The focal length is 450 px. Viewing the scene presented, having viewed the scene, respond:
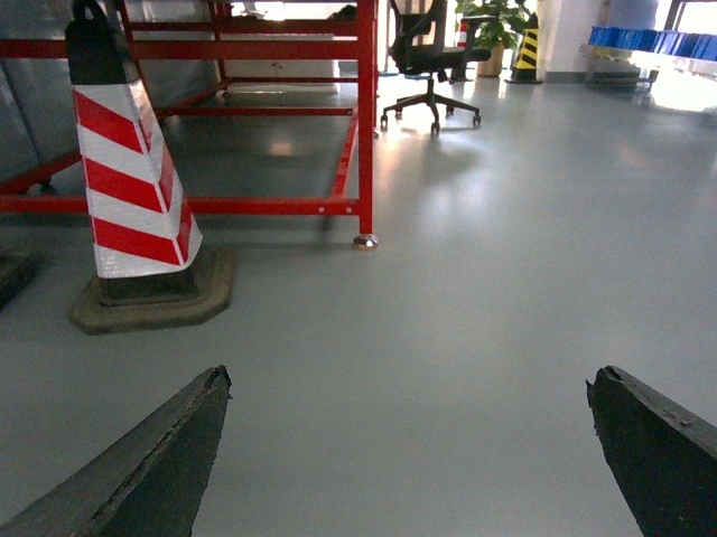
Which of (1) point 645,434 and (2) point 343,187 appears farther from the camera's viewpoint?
(2) point 343,187

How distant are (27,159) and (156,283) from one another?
1176 mm

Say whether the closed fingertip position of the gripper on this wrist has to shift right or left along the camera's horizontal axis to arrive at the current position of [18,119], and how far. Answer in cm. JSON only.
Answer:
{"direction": "left", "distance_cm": 134.3}

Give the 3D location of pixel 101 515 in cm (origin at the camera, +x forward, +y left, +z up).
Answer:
(6.4, 3.8, -3.4)

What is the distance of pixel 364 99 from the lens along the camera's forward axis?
3.825 ft

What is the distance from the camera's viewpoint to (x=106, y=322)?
103.1 centimetres

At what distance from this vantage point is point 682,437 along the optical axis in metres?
0.073

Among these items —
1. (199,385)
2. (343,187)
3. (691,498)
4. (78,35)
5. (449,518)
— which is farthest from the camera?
(343,187)

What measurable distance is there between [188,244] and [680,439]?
1.169 metres

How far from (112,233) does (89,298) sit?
8.60 inches

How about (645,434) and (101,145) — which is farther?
(101,145)

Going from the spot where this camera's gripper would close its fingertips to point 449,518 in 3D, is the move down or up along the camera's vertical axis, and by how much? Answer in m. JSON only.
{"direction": "down", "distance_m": 0.345}

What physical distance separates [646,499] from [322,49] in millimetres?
1180

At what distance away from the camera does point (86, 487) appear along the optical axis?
0.068 metres

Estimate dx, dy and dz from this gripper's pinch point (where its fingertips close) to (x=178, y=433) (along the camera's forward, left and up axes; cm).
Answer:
(-2.1, 4.3, -0.5)

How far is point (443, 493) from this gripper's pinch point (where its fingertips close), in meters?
0.702

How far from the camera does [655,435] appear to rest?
0.078m

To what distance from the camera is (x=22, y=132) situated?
1732 millimetres

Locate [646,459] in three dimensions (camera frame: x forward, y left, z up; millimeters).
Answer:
(81, -51, -33)

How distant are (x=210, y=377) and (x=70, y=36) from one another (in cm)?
106.1

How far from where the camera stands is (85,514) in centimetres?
6.3

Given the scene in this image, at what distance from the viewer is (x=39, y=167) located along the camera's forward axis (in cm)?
164.5

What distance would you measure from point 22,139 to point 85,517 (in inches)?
86.22

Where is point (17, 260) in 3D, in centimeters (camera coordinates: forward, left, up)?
(121.6, 95.0, 5.1)

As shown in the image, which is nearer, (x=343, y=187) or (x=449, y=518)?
(x=449, y=518)

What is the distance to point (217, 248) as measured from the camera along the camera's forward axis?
133.5cm

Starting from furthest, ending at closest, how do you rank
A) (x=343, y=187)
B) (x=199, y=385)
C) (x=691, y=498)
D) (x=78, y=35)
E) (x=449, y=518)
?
(x=343, y=187)
(x=78, y=35)
(x=449, y=518)
(x=199, y=385)
(x=691, y=498)
